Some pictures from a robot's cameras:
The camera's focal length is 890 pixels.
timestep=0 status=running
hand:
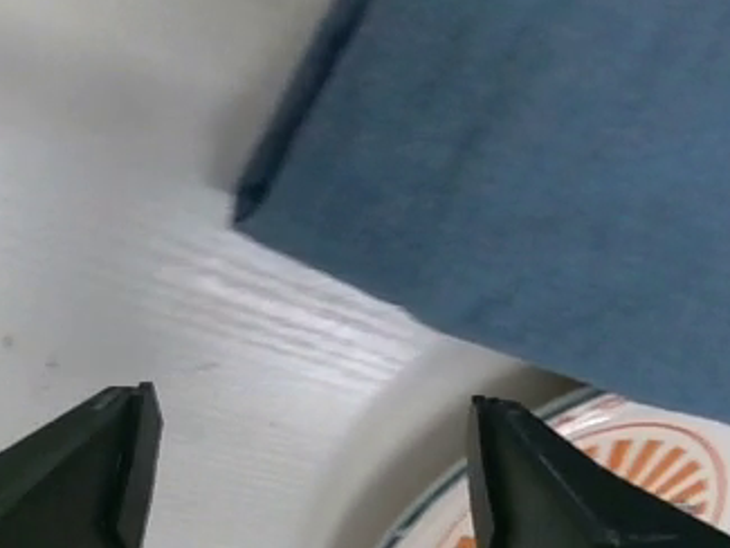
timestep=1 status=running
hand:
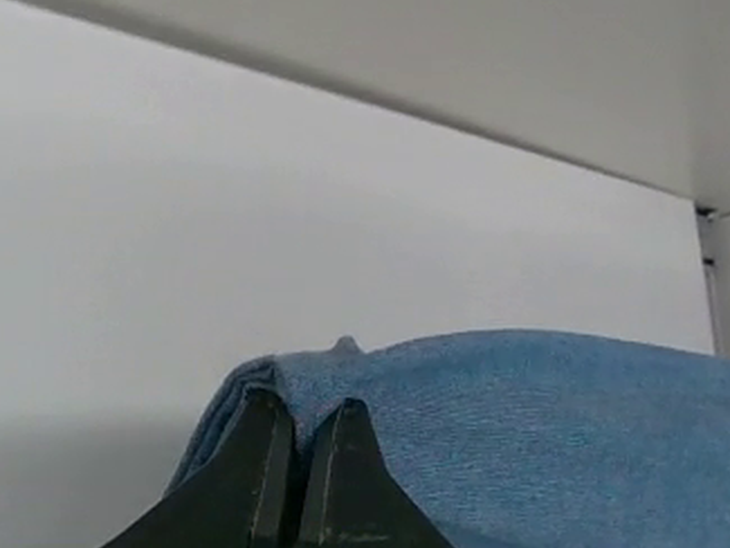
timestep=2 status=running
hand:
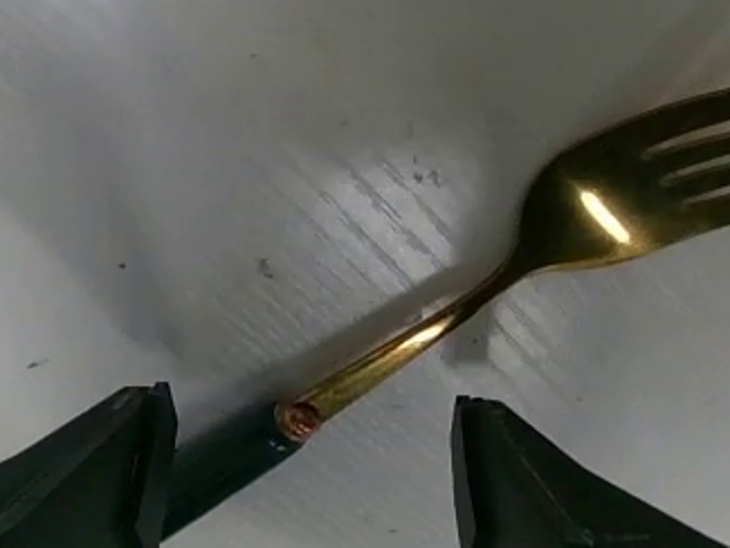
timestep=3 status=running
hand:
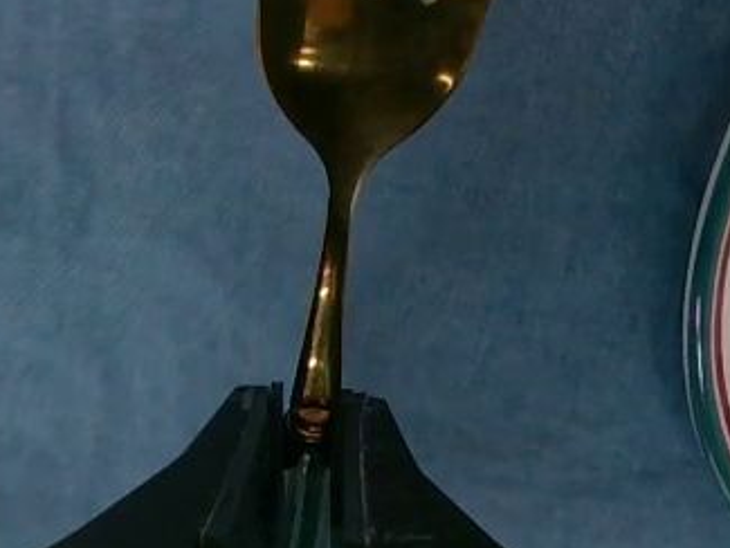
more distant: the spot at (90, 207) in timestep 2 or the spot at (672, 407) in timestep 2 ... The spot at (672, 407) in timestep 2.
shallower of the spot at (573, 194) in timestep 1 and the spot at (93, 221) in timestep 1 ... The spot at (93, 221) in timestep 1.
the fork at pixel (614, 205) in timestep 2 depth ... 0.131 m.
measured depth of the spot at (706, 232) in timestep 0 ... 0.245 m.
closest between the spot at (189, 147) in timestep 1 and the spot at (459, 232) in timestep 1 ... The spot at (189, 147) in timestep 1.
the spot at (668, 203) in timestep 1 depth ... 0.967 m.
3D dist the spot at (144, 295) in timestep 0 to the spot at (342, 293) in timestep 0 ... 0.050 m.
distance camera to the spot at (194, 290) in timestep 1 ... 0.588 m.
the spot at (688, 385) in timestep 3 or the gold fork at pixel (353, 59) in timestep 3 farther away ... The spot at (688, 385) in timestep 3.
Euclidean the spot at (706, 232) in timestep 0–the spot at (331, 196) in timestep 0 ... 0.112 m.
